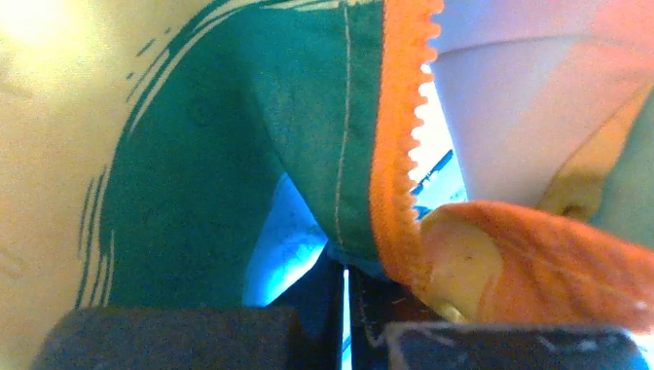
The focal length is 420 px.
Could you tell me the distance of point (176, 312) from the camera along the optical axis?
35mm

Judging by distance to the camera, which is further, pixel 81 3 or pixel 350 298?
pixel 350 298

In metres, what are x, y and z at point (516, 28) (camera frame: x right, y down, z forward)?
(0.038, -0.031, 0.082)

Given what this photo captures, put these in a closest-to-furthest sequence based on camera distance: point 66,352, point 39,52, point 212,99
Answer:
point 66,352
point 39,52
point 212,99

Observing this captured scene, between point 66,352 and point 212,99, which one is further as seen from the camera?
point 212,99

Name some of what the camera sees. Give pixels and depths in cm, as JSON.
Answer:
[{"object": "green fabric", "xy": [222, 146], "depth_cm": 9.2}, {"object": "orange zipper strip", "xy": [397, 136], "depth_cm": 8.1}]

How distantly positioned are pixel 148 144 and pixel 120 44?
19mm

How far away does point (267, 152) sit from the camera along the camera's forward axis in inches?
3.81

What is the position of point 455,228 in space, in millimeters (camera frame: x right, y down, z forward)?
(28, 9, 90)

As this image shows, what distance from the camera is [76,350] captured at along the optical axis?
3.3cm

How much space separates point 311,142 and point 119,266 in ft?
0.152

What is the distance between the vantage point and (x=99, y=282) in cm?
8.5

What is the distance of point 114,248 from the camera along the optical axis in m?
0.084

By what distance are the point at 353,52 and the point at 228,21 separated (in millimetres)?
24

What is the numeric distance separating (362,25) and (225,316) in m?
0.059

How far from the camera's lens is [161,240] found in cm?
9.2

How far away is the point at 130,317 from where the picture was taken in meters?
0.035

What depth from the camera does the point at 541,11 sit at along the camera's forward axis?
0.079 meters
